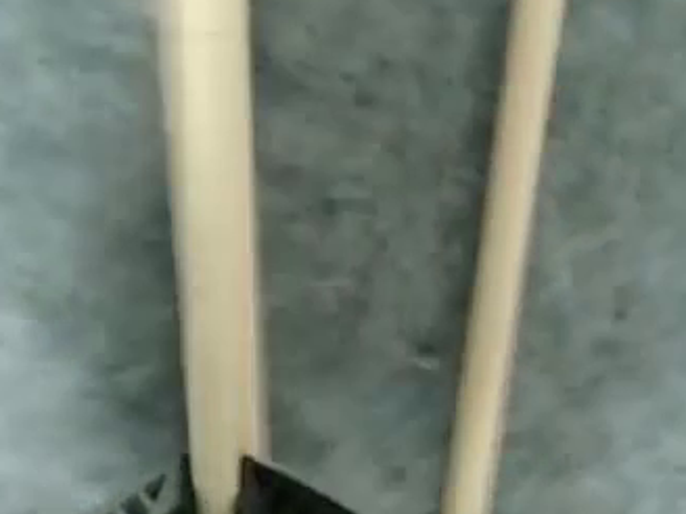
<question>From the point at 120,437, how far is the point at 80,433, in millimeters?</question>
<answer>5 mm</answer>
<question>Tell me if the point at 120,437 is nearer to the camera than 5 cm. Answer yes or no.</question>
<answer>no</answer>
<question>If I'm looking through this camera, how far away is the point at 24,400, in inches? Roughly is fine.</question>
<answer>5 in</answer>
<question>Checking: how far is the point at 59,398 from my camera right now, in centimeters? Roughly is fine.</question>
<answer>12 cm</answer>
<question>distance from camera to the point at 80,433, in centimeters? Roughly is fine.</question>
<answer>12 cm</answer>
